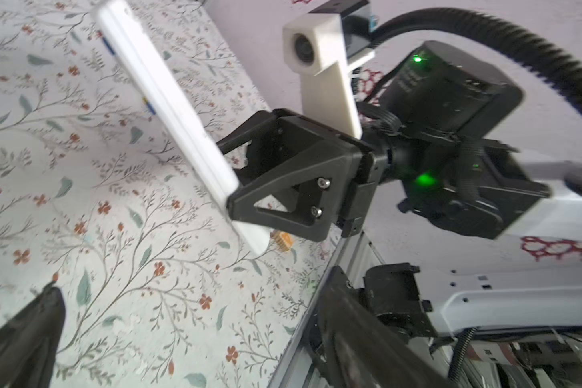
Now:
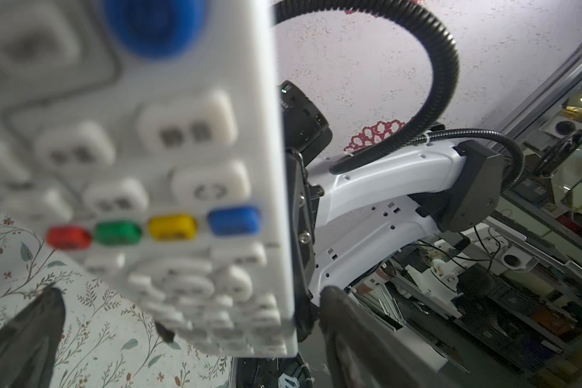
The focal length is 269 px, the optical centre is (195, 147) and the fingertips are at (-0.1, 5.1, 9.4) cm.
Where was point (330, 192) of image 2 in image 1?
[559, 199]
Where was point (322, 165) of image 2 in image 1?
[554, 167]
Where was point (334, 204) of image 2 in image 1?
[555, 216]
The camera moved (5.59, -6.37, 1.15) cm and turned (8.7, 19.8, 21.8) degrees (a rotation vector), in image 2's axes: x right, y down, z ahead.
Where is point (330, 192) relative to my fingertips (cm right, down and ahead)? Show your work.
Match in image 1: (559, 199)
Lens distortion: small
Corrected for the turn = (559, 199) rotated by (-8.7, -19.8, -21.8) degrees = (378, 134)
Shift in y = 134 - 192 = -58 px
Pixels from centre = 134 - 147 = -13 px
Depth = (focal length * move down - pixels from centre * move ahead) / shift = (269 * (-6.37) - (-13) * 1.15) / (-58) = (-1713.53 - (-14.95)) / (-58) = -1698.58 / (-58) = 29.3 cm
Right of the camera ≈ 14.7 cm
Down from the camera ≈ 4.6 cm
Offset = (right, down, depth) - fingertips = (14.7, 4.6, 29.3) - (-0.1, 5.1, 9.4) = (14.8, -0.5, 19.9) cm
Would closing now pinch that exact spot? no
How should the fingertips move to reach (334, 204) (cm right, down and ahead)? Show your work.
Match in image 1: (555, 216)
Lens distortion: small
Corrected for the turn = (555, 216) rotated by (-8.7, -19.8, -21.8) degrees = (382, 146)
Shift in y = 146 - 204 = -58 px
Pixels from centre = 146 - 147 = -1 px
Depth = (focal length * move down - pixels from centre * move ahead) / shift = (269 * (-6.37) - (-1) * 1.15) / (-58) = (-1713.53 - (-1.15)) / (-58) = -1712.38 / (-58) = 29.5 cm
Right of the camera ≈ 15.3 cm
Down from the camera ≈ 5.9 cm
Offset = (right, down, depth) - fingertips = (15.3, 5.9, 29.5) - (-0.1, 5.1, 9.4) = (15.4, 0.8, 20.1) cm
Would closing now pinch that exact spot? no
